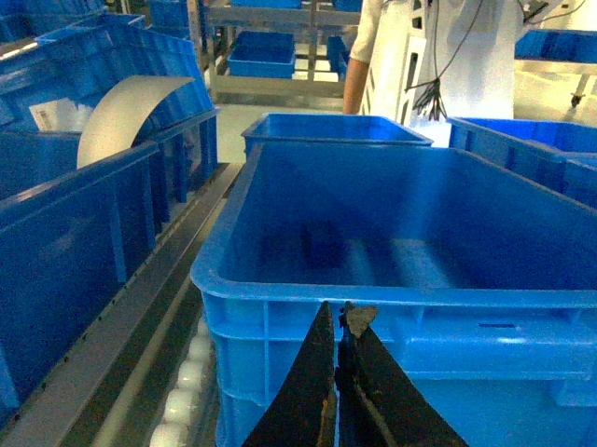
Looking through the camera, the curved white sheet at pixel [120, 116] is about 20.2 in away.
The range from the camera to the spot at [488, 141] is 31.6 in.
The spot at [201, 93] has a depth from the camera of 35.5 in.
